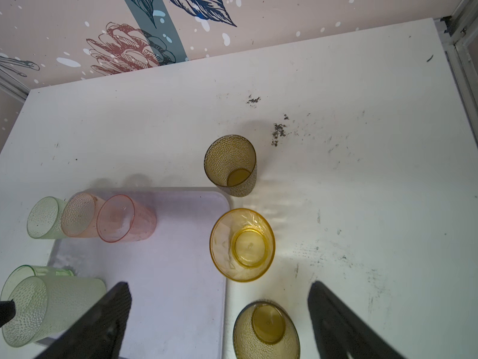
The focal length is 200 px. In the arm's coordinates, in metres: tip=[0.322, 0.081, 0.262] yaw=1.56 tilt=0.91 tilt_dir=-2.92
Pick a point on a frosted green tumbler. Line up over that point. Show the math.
Frosted green tumbler: pixel (52, 299)
Where the gripper would land: (257, 278)
Offset right in the image ≈ -0.277 m
Offset up in the image ≈ -0.025 m
Image right, in the arm's axes = (cos(yaw), sin(yaw)) = (cos(1.56), sin(1.56)) = (0.011, 1.000)
Image up, in the arm's axes = (-sin(yaw), cos(yaw)) = (-1.000, 0.011)
Move = offset right × image right + offset up × image up = -0.277 × (0.011, 1.000) + (-0.025) × (-1.000, 0.011) = (0.022, -0.277) m
Target = tip + move = (0.322, 0.081) + (0.022, -0.277) = (0.344, -0.196) m
Length of the move = √(0.022² + (-0.277)²) = 0.278 m
Lined up before moving (within 0.02 m)? 0.278 ≥ 0.02, so no
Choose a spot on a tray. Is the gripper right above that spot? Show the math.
Tray: pixel (165, 266)
Where the gripper would land: (257, 278)
Offset right in the image ≈ -0.171 m
Offset up in the image ≈ 0.015 m
Image right, in the arm's axes = (cos(yaw), sin(yaw)) = (cos(1.56), sin(1.56)) = (0.011, 1.000)
Image up, in the arm's axes = (-sin(yaw), cos(yaw)) = (-1.000, 0.011)
Move = offset right × image right + offset up × image up = -0.171 × (0.011, 1.000) + 0.015 × (-1.000, 0.011) = (-0.017, -0.171) m
Target = tip + move = (0.322, 0.081) + (-0.017, -0.171) = (0.305, -0.090) m
Length of the move = √((-0.017)² + (-0.171)²) = 0.172 m
Lined up (within 0.02 m)? 0.172 ≥ 0.02, so no
